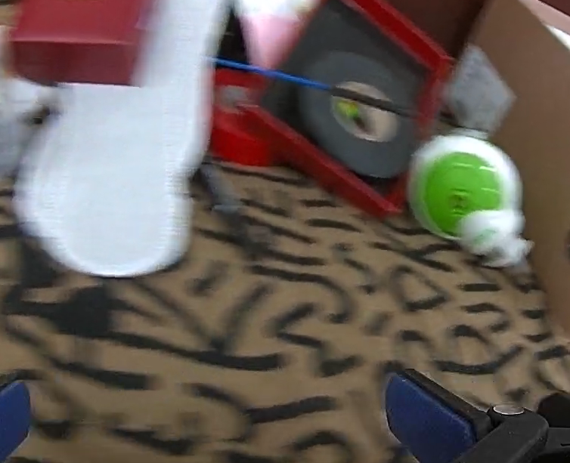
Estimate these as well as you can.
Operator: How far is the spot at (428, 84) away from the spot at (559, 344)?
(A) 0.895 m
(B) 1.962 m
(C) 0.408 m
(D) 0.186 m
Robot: D
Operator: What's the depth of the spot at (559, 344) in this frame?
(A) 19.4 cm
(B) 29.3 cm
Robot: B
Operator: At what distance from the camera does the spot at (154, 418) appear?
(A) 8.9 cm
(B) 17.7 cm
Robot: B
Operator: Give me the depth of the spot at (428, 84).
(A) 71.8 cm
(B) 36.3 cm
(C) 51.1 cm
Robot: B
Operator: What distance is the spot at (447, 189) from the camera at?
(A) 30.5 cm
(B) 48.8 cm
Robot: A
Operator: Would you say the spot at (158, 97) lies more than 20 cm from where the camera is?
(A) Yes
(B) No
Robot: A
